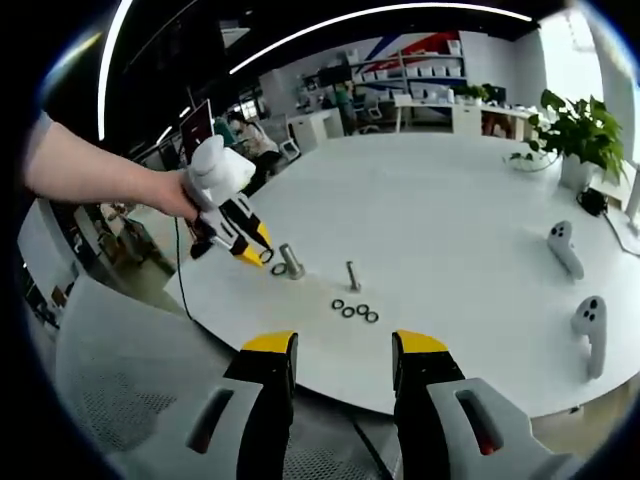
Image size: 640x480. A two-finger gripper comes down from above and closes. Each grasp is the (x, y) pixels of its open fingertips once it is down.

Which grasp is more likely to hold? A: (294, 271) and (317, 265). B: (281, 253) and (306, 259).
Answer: B

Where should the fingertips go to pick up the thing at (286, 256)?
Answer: [[277, 271], [301, 248]]

